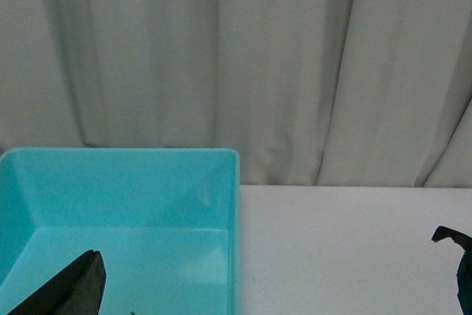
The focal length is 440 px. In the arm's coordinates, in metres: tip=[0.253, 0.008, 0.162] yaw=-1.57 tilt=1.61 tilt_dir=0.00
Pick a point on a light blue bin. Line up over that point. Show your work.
Light blue bin: at (236, 210)
Where the gripper would land: below the picture
Offset right in the picture ≈ -0.001 m
Offset up in the picture ≈ 0.238 m
Picture right, in the arm's axes = (cos(yaw), sin(yaw)) = (cos(-1.57), sin(-1.57)) = (0.001, -1.000)
Picture up, in the arm's axes = (-sin(yaw), cos(yaw)) = (1.000, 0.001)
Move = offset right × picture right + offset up × picture up = -0.001 × (0.001, -1.000) + 0.238 × (1.000, 0.001) = (0.238, 0.001) m
New position = tip + move = (0.253, 0.008) + (0.238, 0.001) = (0.491, 0.009) m
Distance to move = √(0.238² + 0.001²) = 0.238 m
Lined up before the move (within 0.02 m)? 0.238 ≥ 0.02, so no
